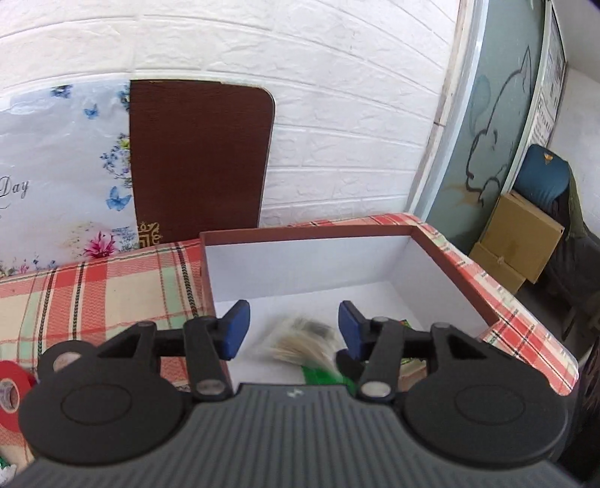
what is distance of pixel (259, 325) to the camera 0.301m
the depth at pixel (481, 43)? 0.476m
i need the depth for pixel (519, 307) 0.407m
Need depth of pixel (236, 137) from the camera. 0.369m
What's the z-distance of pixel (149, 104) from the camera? 0.280m
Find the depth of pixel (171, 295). 0.310m
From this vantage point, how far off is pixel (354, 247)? 0.336m
